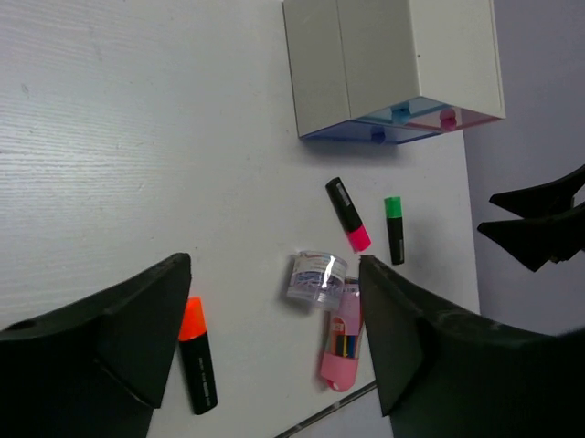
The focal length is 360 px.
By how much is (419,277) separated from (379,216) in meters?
0.147

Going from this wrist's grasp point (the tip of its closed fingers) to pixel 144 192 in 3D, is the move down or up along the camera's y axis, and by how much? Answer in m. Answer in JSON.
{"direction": "up", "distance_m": 0.043}

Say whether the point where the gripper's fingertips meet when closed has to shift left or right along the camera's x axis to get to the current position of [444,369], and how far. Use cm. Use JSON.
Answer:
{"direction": "right", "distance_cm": 3.6}

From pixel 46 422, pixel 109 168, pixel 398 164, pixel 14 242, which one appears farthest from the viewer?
pixel 398 164

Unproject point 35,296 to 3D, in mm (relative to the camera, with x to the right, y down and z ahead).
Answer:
(-181, 53, 257)

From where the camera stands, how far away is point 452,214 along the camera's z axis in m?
0.709

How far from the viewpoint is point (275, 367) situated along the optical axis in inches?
15.52

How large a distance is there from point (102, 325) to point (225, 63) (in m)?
0.354

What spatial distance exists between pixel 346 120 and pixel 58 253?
294mm

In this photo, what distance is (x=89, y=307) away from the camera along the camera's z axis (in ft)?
0.288

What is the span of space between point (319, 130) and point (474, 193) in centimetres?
55.3

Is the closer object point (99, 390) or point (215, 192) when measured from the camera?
point (99, 390)

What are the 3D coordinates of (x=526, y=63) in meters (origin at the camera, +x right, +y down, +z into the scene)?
(0.488, -0.323, 0.720)

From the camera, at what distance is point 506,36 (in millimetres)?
742

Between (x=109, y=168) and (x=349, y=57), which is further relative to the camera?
(x=349, y=57)

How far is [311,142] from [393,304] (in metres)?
0.376

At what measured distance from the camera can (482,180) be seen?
794mm

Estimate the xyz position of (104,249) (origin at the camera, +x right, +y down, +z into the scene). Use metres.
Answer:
(-0.146, 0.022, 0.289)

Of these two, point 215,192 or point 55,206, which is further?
point 215,192

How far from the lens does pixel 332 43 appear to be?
0.387m

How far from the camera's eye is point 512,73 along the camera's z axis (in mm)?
739

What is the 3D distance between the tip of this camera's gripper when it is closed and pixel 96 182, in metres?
0.208

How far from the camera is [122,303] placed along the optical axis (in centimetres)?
9.0

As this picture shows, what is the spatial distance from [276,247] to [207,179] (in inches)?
4.34

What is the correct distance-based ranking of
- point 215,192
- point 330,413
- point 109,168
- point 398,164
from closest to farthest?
point 109,168
point 215,192
point 330,413
point 398,164

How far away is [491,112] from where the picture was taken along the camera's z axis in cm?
43.6

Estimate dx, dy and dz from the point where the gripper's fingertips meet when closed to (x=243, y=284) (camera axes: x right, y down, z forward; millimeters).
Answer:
(-38, 48, 225)
